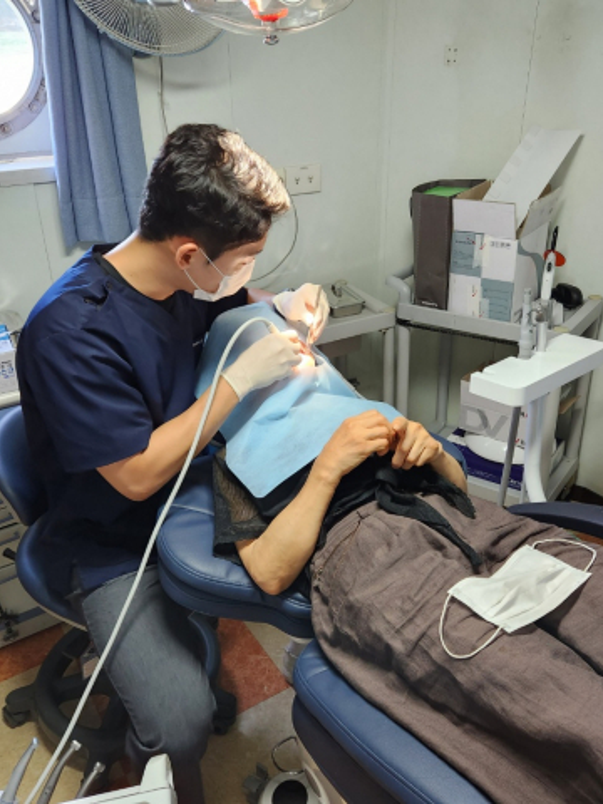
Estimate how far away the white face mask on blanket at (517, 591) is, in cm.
93.3
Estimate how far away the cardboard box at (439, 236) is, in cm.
204.7
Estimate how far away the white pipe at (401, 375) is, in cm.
234.4
